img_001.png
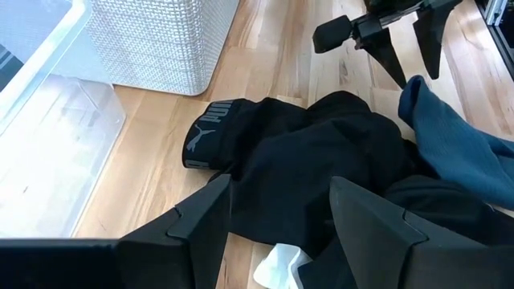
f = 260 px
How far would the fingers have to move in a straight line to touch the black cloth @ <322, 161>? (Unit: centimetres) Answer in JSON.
{"estimate_cm": 13.2}
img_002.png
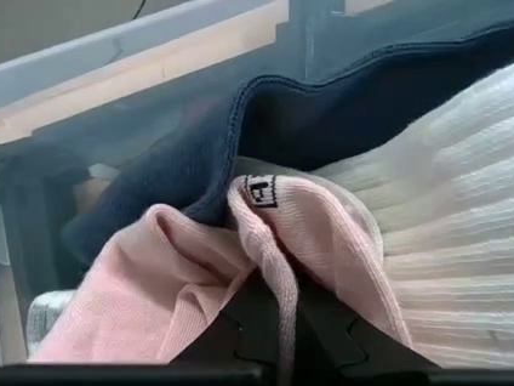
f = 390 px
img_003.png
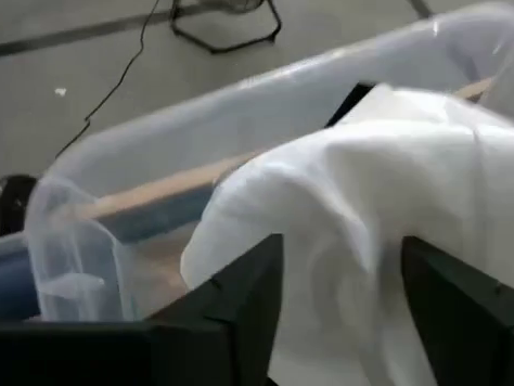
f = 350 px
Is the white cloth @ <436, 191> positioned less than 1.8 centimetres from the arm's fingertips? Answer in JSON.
{"estimate": false}
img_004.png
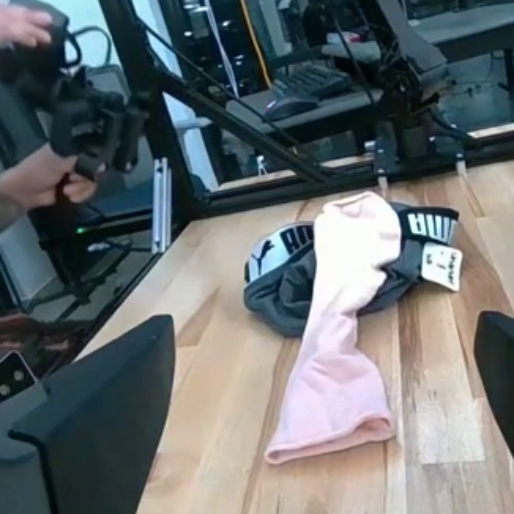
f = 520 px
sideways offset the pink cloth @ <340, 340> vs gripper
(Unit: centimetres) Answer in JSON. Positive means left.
{"left_cm": -3.1}
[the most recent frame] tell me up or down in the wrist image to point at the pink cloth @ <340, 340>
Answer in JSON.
{"estimate": "down"}
